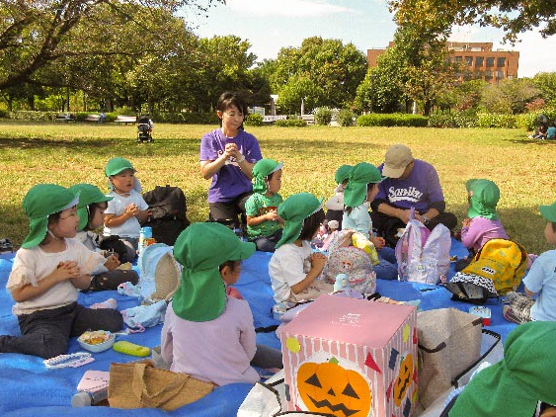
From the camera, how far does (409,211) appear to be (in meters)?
5.54

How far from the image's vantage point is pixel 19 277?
11.7 ft

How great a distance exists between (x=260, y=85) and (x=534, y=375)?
2247 inches

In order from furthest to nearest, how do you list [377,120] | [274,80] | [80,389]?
1. [274,80]
2. [377,120]
3. [80,389]

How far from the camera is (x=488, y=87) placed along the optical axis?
180ft

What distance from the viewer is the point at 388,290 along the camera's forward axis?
184 inches

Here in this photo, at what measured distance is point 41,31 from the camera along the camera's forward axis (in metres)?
17.3

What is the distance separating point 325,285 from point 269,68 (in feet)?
254

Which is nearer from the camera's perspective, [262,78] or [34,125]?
[34,125]

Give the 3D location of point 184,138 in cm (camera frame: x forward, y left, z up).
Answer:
(2206, 381, 284)

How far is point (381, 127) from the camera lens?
33.9m

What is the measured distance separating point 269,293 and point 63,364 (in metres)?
1.84

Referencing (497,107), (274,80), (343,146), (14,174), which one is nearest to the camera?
(14,174)

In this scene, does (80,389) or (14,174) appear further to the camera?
(14,174)

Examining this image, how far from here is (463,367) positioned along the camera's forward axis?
258 cm

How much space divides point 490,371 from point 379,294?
2.90 meters

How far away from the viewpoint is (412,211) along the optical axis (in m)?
5.22

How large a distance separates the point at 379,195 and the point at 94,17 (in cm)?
1425

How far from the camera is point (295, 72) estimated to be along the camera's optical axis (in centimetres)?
6586

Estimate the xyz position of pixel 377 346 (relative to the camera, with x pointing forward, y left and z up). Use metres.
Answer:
(2.07, -0.40, -0.56)

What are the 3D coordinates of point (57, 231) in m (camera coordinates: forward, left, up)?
(3.74, 1.51, -0.16)

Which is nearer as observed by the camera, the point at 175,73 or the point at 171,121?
the point at 175,73

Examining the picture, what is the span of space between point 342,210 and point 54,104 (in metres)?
59.0
